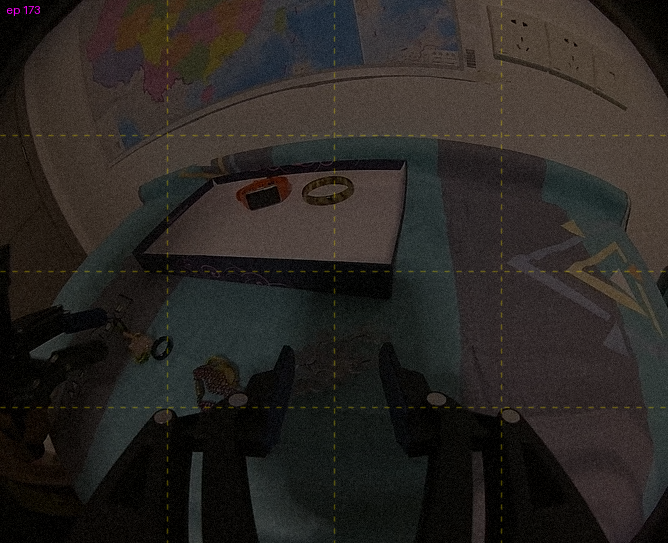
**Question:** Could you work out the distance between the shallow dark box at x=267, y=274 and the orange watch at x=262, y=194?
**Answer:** 14 cm

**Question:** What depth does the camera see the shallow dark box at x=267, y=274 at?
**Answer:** 19 cm

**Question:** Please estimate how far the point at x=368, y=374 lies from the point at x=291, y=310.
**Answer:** 7 cm

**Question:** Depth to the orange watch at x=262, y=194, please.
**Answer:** 28 cm

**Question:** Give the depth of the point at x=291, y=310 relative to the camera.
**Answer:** 18 cm

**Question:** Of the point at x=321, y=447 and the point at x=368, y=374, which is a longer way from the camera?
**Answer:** the point at x=368, y=374

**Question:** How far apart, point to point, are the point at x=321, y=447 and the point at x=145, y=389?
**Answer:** 14 cm

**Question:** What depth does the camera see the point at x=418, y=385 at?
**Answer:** 9 cm

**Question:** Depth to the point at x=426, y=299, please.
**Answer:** 17 cm

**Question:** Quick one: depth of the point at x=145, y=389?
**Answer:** 15 cm

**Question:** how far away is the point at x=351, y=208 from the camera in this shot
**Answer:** 26 cm

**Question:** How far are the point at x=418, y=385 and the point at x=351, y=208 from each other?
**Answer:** 21 cm

